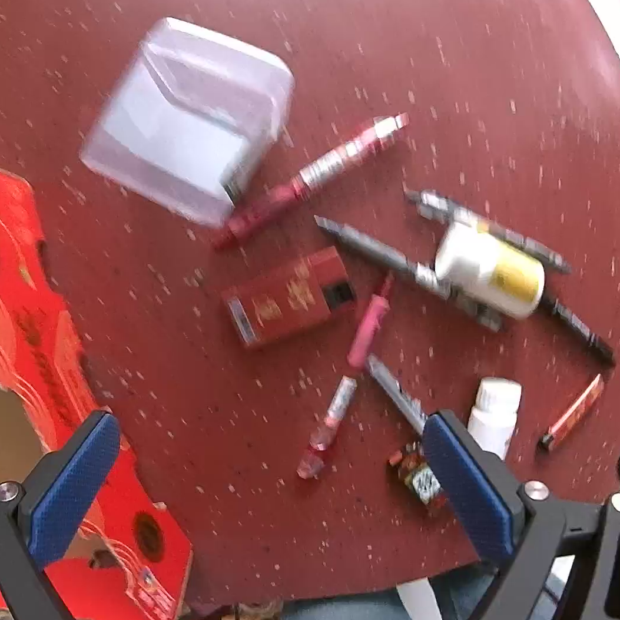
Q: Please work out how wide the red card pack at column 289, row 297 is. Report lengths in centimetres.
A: approximately 3.8cm
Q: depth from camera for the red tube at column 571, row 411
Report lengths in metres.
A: approximately 0.205m
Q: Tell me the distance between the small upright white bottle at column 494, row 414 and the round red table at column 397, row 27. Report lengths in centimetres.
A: approximately 27.3cm
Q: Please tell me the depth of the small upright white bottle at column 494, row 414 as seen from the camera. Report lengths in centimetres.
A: approximately 18.6cm
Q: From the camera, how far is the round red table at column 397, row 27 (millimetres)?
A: approximately 192mm
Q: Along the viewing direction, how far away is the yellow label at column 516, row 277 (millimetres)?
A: approximately 163mm
